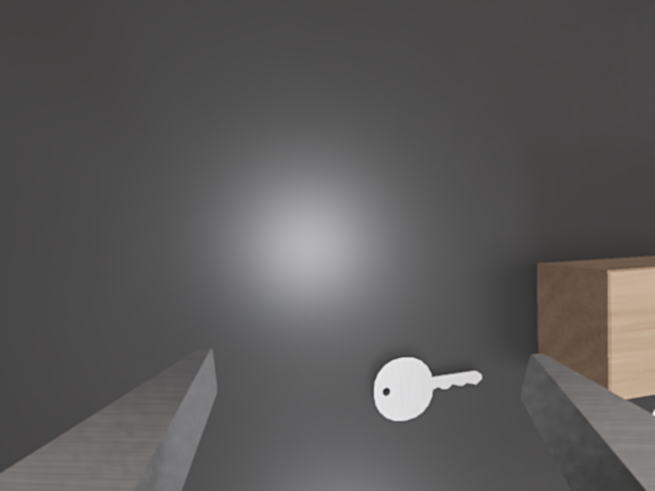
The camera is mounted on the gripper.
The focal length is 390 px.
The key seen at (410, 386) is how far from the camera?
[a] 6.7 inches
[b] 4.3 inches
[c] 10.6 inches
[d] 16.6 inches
a
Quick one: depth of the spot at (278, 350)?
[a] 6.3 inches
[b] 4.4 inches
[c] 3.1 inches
a
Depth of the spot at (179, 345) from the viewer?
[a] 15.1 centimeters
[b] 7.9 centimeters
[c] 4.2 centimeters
a
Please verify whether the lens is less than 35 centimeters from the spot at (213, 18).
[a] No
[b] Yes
b
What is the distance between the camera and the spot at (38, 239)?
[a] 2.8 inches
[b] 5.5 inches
b
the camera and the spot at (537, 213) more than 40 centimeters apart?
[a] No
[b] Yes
a
